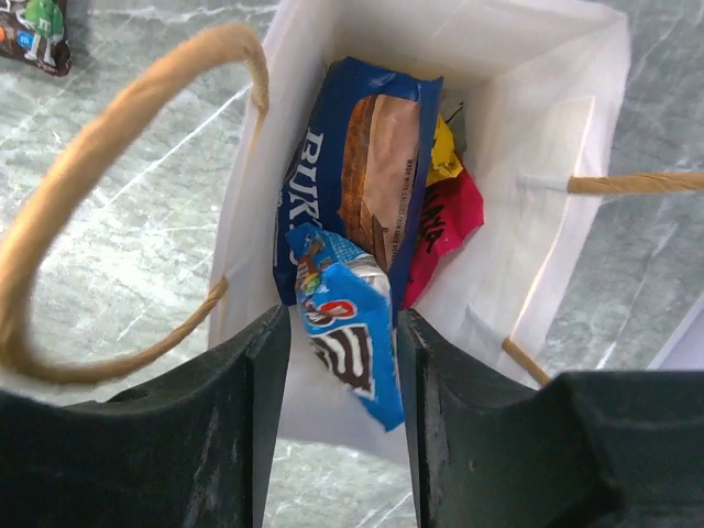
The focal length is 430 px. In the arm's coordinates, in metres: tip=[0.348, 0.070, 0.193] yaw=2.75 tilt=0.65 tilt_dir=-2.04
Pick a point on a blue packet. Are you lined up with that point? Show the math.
Blue packet: at (350, 319)
Going straight down, the gripper lands at: (349, 297)
Gap right in the image ~ 0.000 m
Gap up in the image ~ -0.009 m
Image right, in the arm's axes = (cos(yaw), sin(yaw)) = (cos(2.75), sin(2.75)) = (-0.924, 0.382)
Image up, in the arm's axes = (-sin(yaw), cos(yaw)) = (-0.382, -0.924)
Move = gap right * image right + gap up * image up = 0.000 * (-0.924, 0.382) + (-0.009) * (-0.382, -0.924) = (0.003, 0.008) m
Target = tip + move = (0.348, 0.070) + (0.003, 0.008) = (0.351, 0.078) m
Distance to move = sqrt(0.003**2 + 0.008**2) = 0.009 m
Lined up (within 0.02 m)? 0.009 < 0.02, so yes
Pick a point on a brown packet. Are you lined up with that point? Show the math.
Brown packet: at (33, 24)
Going straight down, the gripper lands at: (349, 297)
Gap right in the image ~ -0.187 m
Gap up in the image ~ 0.128 m
Image right, in the arm's axes = (cos(yaw), sin(yaw)) = (cos(2.75), sin(2.75)) = (-0.924, 0.382)
Image up, in the arm's axes = (-sin(yaw), cos(yaw)) = (-0.382, -0.924)
Move = gap right * image right + gap up * image up = -0.187 * (-0.924, 0.382) + 0.128 * (-0.382, -0.924) = (0.124, -0.190) m
Target = tip + move = (0.348, 0.070) + (0.124, -0.190) = (0.472, -0.120) m
Distance to move = sqrt(0.124**2 + (-0.190)**2) = 0.227 m
Lined up (within 0.02 m)? 0.227 >= 0.02, so no
